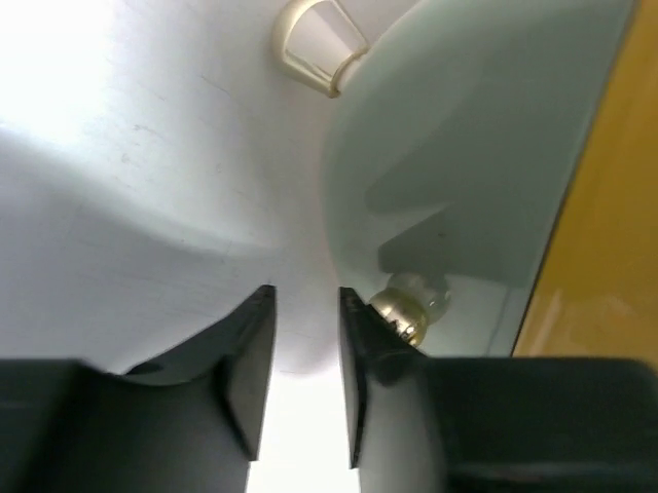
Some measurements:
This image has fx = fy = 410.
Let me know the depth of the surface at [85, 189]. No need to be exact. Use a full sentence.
The camera sees the surface at [85, 189] at a depth of 4 inches.

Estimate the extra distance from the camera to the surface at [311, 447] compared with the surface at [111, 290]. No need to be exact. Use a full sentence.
Along the optical axis, the surface at [311, 447] lies beyond the surface at [111, 290] by 7 inches.

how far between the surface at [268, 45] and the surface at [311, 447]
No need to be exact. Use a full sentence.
The distance separating the surface at [268, 45] and the surface at [311, 447] is roughly 10 inches.

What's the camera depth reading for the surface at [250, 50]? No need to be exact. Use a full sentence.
The surface at [250, 50] lies at roughly 5 inches from the camera.

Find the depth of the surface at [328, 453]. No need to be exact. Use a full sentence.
The camera sees the surface at [328, 453] at a depth of 13 inches.

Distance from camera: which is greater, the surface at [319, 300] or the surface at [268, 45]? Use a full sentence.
Out of the surface at [319, 300] and the surface at [268, 45], the one further from the camera is the surface at [319, 300].

